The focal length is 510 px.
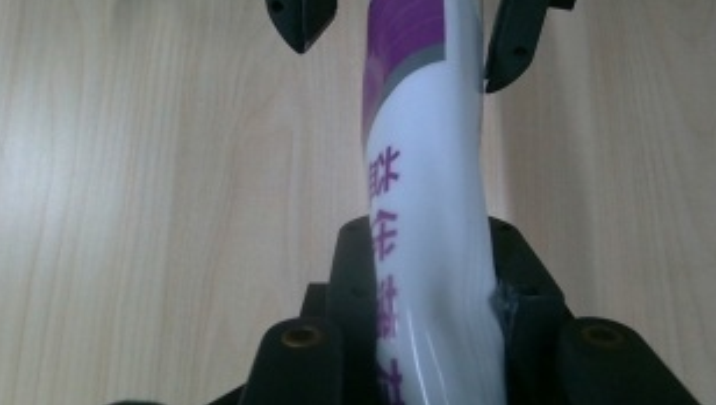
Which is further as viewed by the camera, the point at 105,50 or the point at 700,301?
the point at 105,50

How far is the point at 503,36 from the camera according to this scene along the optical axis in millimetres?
89

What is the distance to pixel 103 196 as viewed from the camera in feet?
0.829

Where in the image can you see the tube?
(424,236)

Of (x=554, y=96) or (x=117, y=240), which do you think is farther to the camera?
(x=117, y=240)

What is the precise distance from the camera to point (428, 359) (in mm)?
72

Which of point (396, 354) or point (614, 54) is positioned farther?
point (614, 54)

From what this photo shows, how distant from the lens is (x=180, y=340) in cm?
22.3

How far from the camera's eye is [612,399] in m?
0.058

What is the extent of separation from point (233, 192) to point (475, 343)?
0.175 meters

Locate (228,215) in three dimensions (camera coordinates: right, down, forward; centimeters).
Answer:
(-5.7, 0.6, 22.8)

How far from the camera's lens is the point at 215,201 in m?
0.232

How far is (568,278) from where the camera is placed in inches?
7.03

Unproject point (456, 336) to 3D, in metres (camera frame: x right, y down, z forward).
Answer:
(0.015, 0.020, 0.073)

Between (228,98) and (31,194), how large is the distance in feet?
0.397

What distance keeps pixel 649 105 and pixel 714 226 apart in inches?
1.92

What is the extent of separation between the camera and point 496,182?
19.4cm

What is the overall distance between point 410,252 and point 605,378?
3.2cm
